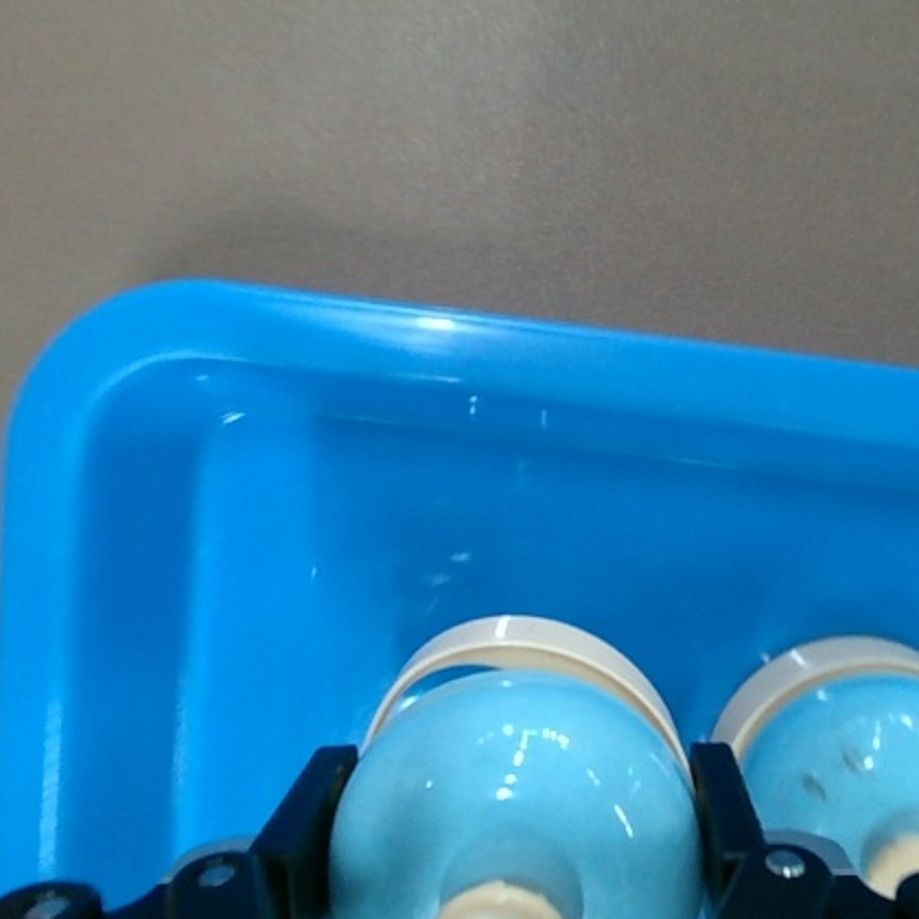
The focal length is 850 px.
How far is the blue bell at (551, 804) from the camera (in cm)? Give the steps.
True span ≈ 5.3 cm
Edge pixels: (340, 804), (694, 804)
Span in the image = 694 - 340 = 354 px
Depth = focal length · true span / span in the image = 850 · 5.3 / 354 = 12.7 cm
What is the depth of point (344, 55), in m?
0.17
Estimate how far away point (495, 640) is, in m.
0.15
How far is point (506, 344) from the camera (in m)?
0.15
